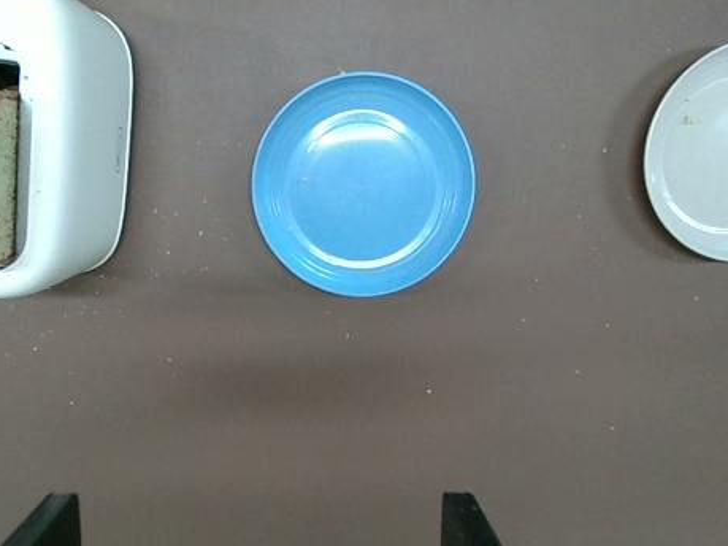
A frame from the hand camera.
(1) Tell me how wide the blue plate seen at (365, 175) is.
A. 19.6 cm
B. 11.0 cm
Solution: A. 19.6 cm
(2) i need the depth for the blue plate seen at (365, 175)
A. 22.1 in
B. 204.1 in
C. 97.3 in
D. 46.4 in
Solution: A. 22.1 in
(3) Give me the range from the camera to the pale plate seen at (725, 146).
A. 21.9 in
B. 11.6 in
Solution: A. 21.9 in
